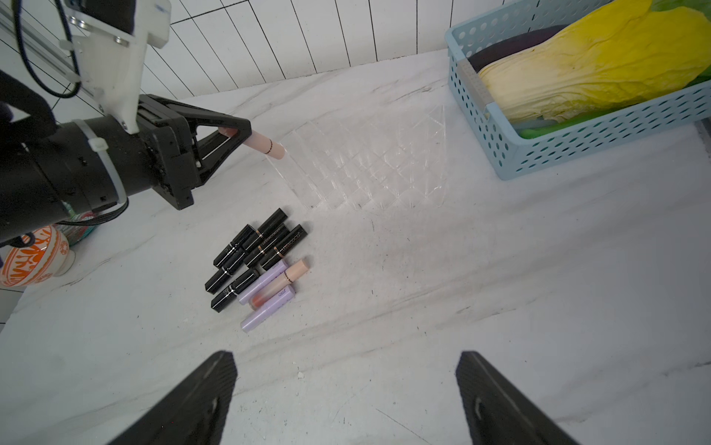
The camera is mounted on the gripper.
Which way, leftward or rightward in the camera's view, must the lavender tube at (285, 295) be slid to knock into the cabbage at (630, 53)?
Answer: Rightward
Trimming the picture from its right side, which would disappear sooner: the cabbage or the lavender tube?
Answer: The cabbage
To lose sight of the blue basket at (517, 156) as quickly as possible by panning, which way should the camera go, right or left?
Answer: Left
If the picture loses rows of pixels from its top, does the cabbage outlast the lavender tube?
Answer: No
